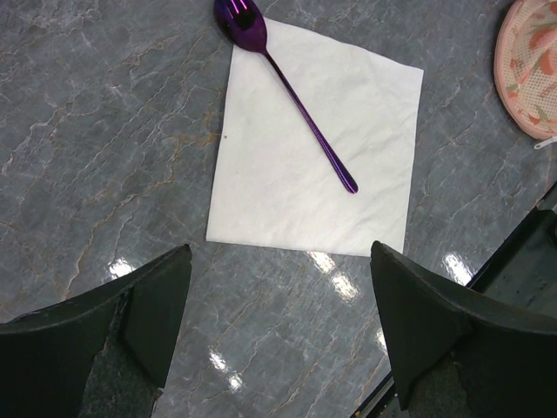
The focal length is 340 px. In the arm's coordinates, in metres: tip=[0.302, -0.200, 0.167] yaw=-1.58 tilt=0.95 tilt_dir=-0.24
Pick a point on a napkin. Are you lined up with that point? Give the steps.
Napkin: pixel (281, 196)
Going straight down, the gripper lands at: (229, 237)
Offset right in the picture ≈ 0.049 m
Offset up in the picture ≈ 0.036 m
Picture right, in the arm's axes = (cos(yaw), sin(yaw)) = (cos(-1.58), sin(-1.58)) = (-0.009, -1.000)
Picture up, in the arm's axes = (-sin(yaw), cos(yaw)) = (1.000, -0.009)
Move = offset right · picture right + offset up · picture up = 0.049 · (-0.009, -1.000) + 0.036 · (1.000, -0.009) = (0.036, -0.049) m
Goal = tip + move = (0.302, -0.200) + (0.036, -0.049) = (0.338, -0.249) m
Length of the move = √(0.036² + (-0.049)²) = 0.061 m
Lined up (within 0.02 m)? 0.061 ≥ 0.02, so no
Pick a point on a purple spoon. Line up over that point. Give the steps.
Purple spoon: pixel (240, 21)
Going straight down, the gripper lands at: (229, 237)
Offset right in the picture ≈ 0.006 m
Offset up in the picture ≈ 0.181 m
Picture right, in the arm's axes = (cos(yaw), sin(yaw)) = (cos(-1.58), sin(-1.58)) = (-0.009, -1.000)
Picture up, in the arm's axes = (-sin(yaw), cos(yaw)) = (1.000, -0.009)
Move = offset right · picture right + offset up · picture up = 0.006 · (-0.009, -1.000) + 0.181 · (1.000, -0.009) = (0.181, -0.008) m
Goal = tip + move = (0.302, -0.200) + (0.181, -0.008) = (0.483, -0.208) m
Length of the move = √(0.181² + (-0.008)²) = 0.181 m
Lined up before the move (within 0.02 m)? 0.181 ≥ 0.02, so no
